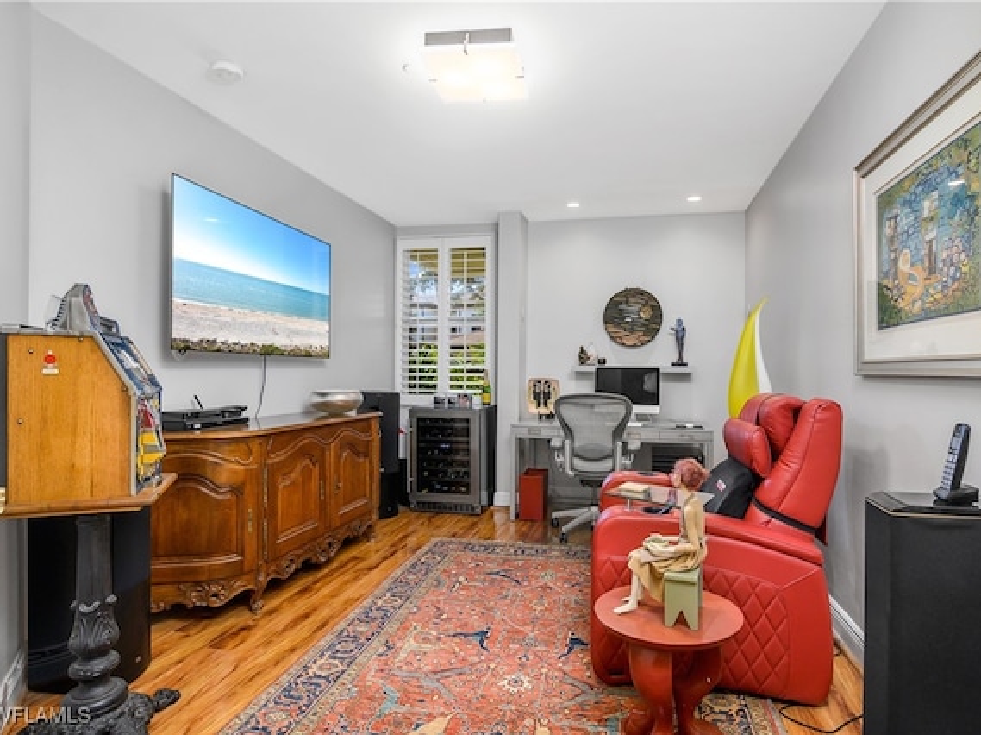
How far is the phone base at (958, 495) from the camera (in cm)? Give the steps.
Edge pixels: (933, 494), (979, 494)
Real span across the view ≈ 11.0 cm
Apparent span = 979 - 933 = 46 px
Focal length ≈ 540 px
Distance from the camera = focal length · real span / apparent span = 540 · 11.0 / 46 = 129.1 cm
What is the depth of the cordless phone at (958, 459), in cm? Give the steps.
Edge pixels: (970, 425), (945, 504)
Real span across the view ≈ 20.0 cm
Apparent span = √((970 - 945)² + (504 - 425)²) = 83 px
Distance from the camera = focal length · real span / apparent span = 540 · 20.0 / 83 = 130.1 cm
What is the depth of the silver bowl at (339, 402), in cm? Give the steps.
Edge pixels: (307, 402), (362, 402)
Real span across the view ≈ 34.5 cm
Apparent span = 362 - 307 = 55 px
Distance from the camera = focal length · real span / apparent span = 540 · 34.5 / 55 = 338.7 cm
